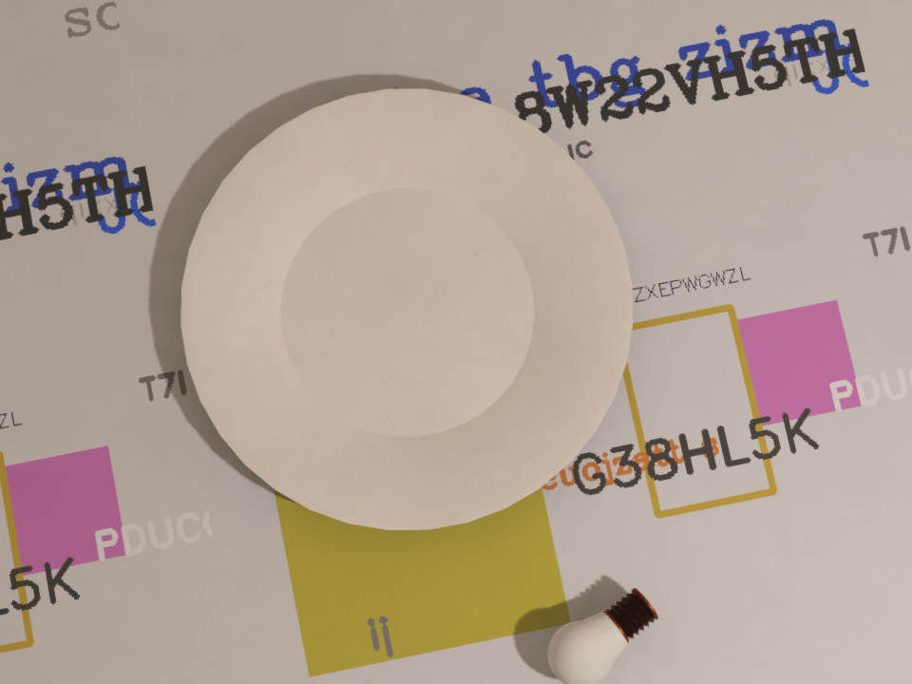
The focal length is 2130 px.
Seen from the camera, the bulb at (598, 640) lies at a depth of 88 cm.
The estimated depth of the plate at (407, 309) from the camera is 92 cm.
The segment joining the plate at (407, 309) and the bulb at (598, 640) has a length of 17 cm.
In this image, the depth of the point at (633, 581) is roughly 91 cm.
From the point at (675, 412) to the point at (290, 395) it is 17 cm.
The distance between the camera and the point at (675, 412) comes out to 92 cm.
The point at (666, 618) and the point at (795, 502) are 8 cm apart.
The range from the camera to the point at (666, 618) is 90 cm.
